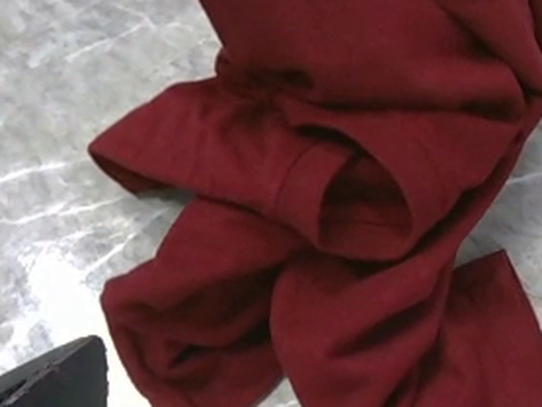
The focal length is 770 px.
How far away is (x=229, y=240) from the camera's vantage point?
0.31m

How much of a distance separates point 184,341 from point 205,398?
2.8cm

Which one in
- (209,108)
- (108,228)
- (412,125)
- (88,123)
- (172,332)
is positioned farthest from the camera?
(88,123)

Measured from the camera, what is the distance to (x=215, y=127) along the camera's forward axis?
0.33 metres

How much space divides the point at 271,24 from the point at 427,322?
12.9cm

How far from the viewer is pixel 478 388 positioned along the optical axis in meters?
0.30

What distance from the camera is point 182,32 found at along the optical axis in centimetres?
44.0

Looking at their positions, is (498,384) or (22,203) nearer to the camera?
(498,384)

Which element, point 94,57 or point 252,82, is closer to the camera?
point 252,82

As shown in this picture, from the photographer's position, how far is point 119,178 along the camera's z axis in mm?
386

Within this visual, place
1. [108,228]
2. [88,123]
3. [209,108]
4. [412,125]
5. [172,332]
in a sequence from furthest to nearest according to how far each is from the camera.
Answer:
[88,123], [108,228], [209,108], [172,332], [412,125]

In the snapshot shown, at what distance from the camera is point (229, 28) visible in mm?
308

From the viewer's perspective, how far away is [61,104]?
1.434 feet

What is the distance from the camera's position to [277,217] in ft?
0.98

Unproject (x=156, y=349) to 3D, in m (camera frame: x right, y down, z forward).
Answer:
(-0.049, 0.064, 0.335)

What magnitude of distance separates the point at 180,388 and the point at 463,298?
13.0 cm

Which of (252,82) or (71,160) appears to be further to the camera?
(71,160)

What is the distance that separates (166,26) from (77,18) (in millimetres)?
57

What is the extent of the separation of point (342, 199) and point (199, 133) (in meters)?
0.07

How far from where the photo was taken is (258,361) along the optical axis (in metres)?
0.34

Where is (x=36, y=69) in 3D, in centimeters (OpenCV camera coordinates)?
(-13.1, -7.5, 45.2)

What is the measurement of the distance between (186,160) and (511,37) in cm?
14.0

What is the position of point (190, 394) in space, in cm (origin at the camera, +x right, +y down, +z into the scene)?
(-3.5, 8.4, 33.8)
